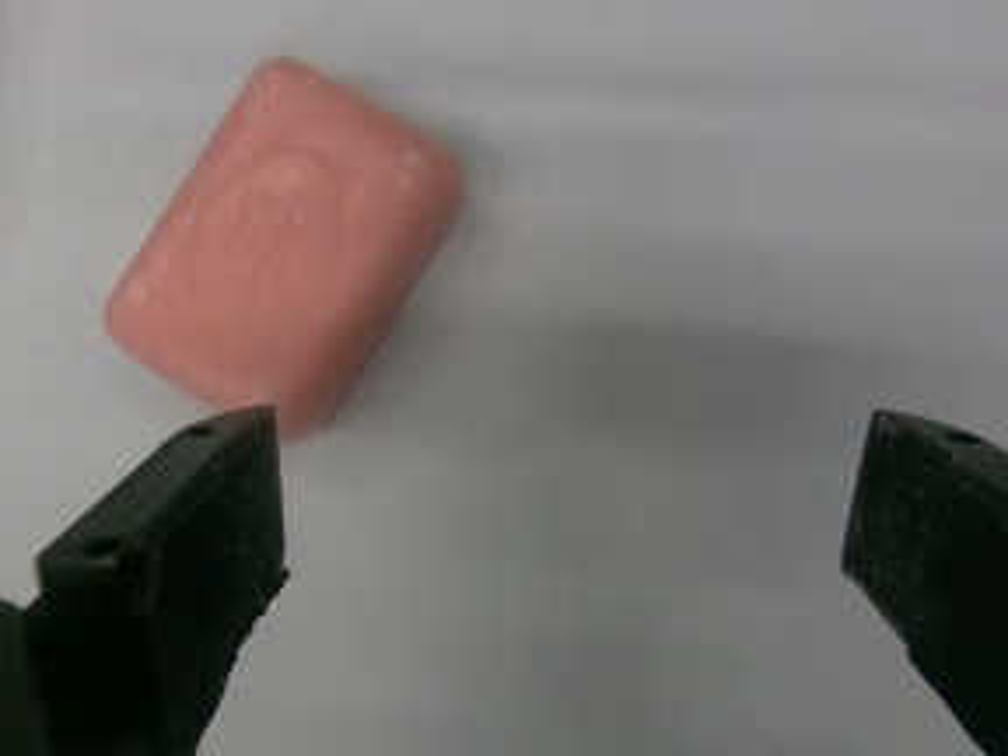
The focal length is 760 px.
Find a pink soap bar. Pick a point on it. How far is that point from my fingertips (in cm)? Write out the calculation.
Where the fingertips would meet: pixel (549, 463), depth ≈ 11.2 cm
Pink soap bar: pixel (306, 218), depth ≈ 16.5 cm
Forward = object depth − fingertip depth = 16.5 − 11.2 = 5.3 cm
Right of the fingertips ≈ -4.8 cm
Down from the fingertips ≈ -5.0 cm
Distance = √(forward² + right² + down²) = √(5.3² + (-4.8)² + (-5.0)²) = 8.7 cm
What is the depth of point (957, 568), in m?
0.079
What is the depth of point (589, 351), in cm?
18.8
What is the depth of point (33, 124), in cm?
20.5
